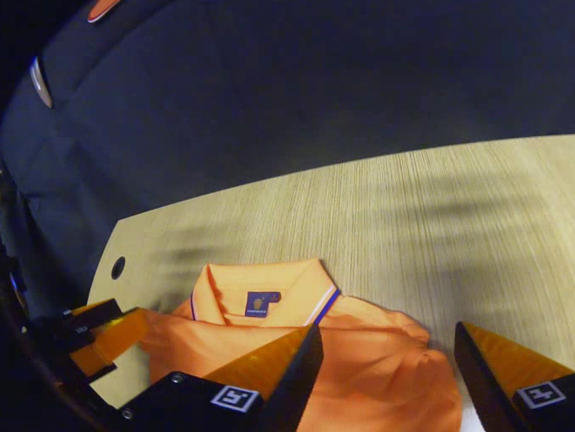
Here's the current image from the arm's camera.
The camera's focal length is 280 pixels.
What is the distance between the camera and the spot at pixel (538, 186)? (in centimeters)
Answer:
The camera is 19.3 cm from the spot at pixel (538, 186).
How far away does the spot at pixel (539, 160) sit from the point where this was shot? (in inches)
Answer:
Somewhere near 8.3 in.
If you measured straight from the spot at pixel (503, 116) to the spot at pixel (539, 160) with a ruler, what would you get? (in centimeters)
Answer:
Close to 8.1 cm.
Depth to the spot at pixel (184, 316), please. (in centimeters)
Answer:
About 29.2 cm.
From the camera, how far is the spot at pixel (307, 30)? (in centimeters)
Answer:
Depth: 18.6 cm.
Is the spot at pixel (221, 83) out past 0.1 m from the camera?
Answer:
yes
